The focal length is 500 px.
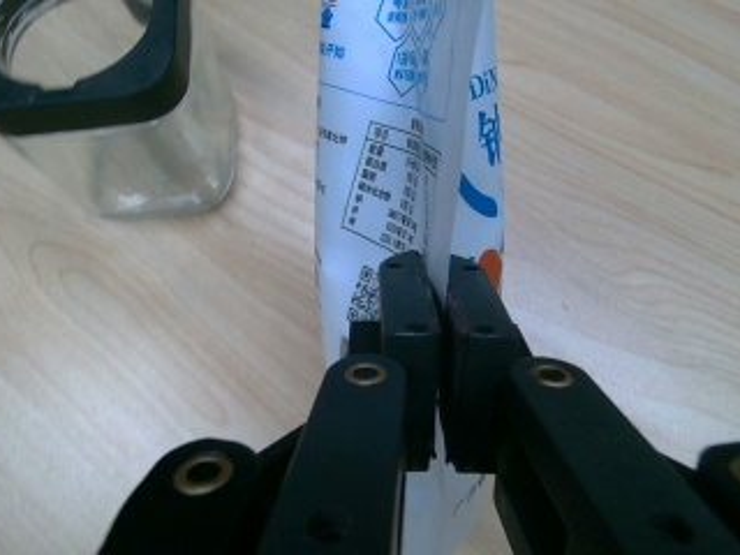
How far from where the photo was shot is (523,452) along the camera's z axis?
2.71 inches

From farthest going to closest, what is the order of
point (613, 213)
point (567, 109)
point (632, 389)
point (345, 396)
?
point (567, 109) → point (613, 213) → point (632, 389) → point (345, 396)

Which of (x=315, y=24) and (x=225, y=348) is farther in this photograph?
(x=315, y=24)

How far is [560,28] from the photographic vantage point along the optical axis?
0.881 ft

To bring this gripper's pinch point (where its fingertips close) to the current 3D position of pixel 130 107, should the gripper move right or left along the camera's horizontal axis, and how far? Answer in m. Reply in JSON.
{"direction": "left", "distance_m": 0.090}

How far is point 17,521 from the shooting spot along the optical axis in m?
0.191

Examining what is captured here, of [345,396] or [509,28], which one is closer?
[345,396]

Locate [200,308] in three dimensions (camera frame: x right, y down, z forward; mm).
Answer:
(-73, 13, 219)

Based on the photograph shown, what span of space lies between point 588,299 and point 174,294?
0.180 metres

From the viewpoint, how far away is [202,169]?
21.7 centimetres

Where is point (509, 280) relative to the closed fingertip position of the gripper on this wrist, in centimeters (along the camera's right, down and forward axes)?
(4.9, -0.5, 10.6)

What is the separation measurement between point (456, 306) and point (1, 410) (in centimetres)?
20.9

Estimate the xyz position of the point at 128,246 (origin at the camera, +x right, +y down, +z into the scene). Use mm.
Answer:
(-110, -14, 231)

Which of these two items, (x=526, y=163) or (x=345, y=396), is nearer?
(x=345, y=396)

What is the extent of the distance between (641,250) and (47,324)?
26.3cm

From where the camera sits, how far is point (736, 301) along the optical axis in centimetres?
21.1

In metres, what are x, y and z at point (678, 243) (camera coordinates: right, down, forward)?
(0.140, -0.015, 0.222)

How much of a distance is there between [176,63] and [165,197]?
7.6cm

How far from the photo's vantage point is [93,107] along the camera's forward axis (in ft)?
0.532

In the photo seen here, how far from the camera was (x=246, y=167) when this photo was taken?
0.801 ft

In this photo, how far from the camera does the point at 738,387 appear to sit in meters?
0.198

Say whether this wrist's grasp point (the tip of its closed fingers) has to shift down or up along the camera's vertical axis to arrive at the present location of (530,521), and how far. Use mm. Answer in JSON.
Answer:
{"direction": "down", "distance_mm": 26}

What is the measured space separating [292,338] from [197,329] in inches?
1.61

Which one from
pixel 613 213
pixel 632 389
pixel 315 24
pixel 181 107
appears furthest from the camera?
pixel 315 24

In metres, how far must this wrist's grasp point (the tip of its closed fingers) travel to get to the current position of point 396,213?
0.034

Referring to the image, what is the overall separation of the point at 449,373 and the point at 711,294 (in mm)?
188

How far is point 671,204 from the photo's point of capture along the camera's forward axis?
0.229 meters
